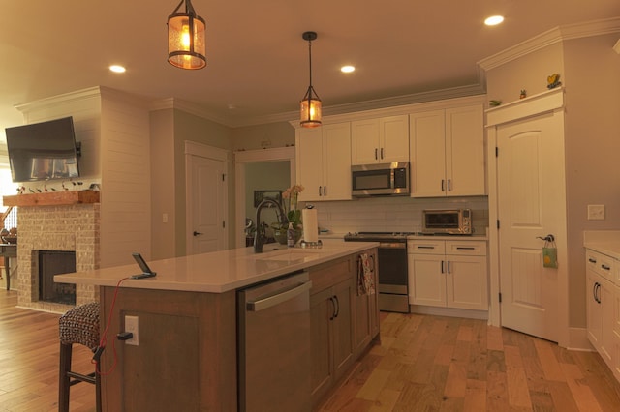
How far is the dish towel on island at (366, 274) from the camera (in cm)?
303.9
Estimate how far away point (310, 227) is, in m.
3.117
